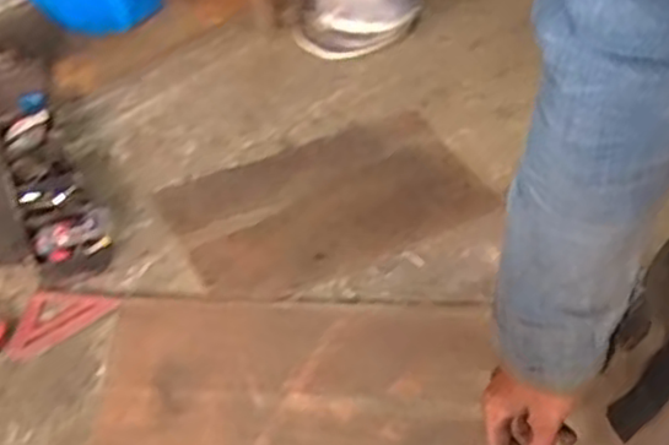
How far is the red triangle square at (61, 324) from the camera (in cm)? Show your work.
Edges: (11, 359), (116, 297)
True size ≈ 23.2 cm
Size in the image = √((116 − 11)² + (359 − 297)²) = 122 px
Focal length ≈ 810 px
Depth = focal length × true size ÷ size in the image = 810 × 23.2 ÷ 122 = 154.0 cm
